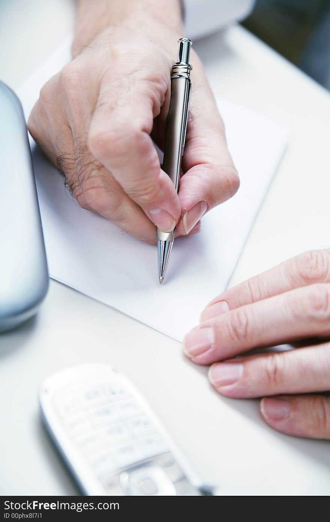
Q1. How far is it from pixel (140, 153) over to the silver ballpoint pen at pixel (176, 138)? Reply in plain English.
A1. Best guess: 0.048 meters.

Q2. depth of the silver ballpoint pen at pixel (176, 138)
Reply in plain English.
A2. Depth: 0.342 meters.

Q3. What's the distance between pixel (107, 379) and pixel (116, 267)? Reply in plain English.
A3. Approximately 0.069 meters.

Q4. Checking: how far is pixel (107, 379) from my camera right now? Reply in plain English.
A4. Around 0.285 meters.

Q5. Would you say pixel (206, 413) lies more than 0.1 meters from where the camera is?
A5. Yes

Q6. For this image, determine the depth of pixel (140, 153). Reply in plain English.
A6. Close to 0.299 meters.

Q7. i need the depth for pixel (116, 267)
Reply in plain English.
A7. Roughly 0.337 meters from the viewpoint.

